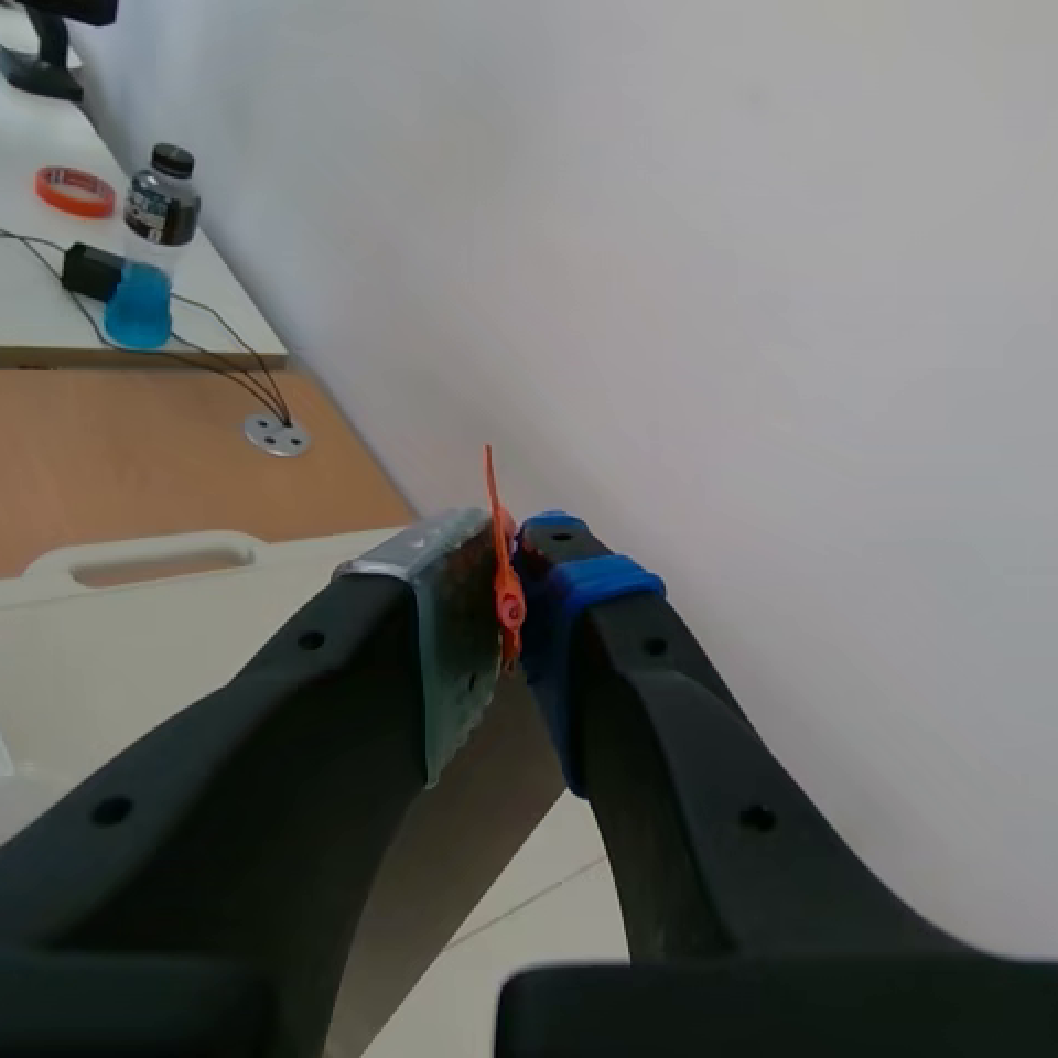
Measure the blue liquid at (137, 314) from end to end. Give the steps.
Actual size ≈ 9.1 cm
Edge pixels: (137, 263), (137, 347)
Apparent size = 347 − 263 = 84 px
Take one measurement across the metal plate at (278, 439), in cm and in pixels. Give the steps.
Actual size ≈ 7.5 cm
Edge pixels: (244, 422), (307, 448)
Apparent size = √((307 − 244)² + (448 − 422)²) = 68 px
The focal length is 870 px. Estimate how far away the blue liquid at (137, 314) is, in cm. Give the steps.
Distance = focal length × actual size ÷ apparent size = 870 × 9.1 ÷ 84 = 94.2 cm
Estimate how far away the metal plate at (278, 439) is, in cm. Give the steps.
Distance = focal length × actual size ÷ apparent size = 870 × 7.5 ÷ 68 = 96.0 cm
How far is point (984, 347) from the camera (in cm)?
57.7
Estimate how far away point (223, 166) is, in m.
1.160
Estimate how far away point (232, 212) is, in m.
1.163
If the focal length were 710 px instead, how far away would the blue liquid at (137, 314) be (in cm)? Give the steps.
Distance = focal length × actual size ÷ apparent size = 710 × 9.1 ÷ 84 = 76.9 cm
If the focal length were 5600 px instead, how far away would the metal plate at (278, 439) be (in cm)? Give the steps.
Distance = focal length × actual size ÷ apparent size = 5600 × 7.5 ÷ 68 = 617.6 cm
